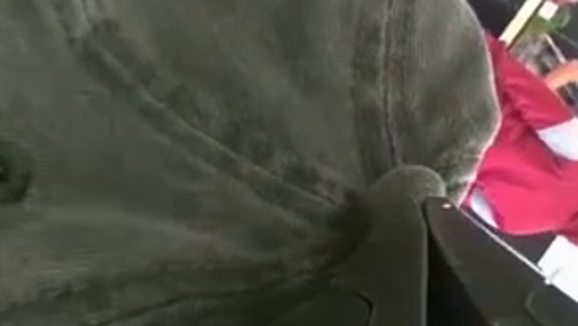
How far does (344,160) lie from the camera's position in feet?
0.383

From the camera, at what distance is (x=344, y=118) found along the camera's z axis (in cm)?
11.7

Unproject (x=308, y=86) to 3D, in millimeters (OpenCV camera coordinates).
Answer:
(4, -14, 117)

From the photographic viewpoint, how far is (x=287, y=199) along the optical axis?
0.112m

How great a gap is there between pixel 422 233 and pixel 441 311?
0.042 feet

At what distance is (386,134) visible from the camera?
0.391 ft

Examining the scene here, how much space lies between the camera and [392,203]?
0.322 ft

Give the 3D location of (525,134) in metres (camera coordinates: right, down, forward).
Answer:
(0.773, -0.094, 2.047)

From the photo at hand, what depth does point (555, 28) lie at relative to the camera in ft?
9.678

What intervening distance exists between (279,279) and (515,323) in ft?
0.170

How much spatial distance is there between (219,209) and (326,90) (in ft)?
0.094

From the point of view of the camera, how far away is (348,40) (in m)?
0.117

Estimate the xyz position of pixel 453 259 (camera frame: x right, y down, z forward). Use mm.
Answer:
(20, 12, 77)

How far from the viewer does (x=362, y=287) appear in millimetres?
72

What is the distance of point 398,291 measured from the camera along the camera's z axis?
2.80 inches
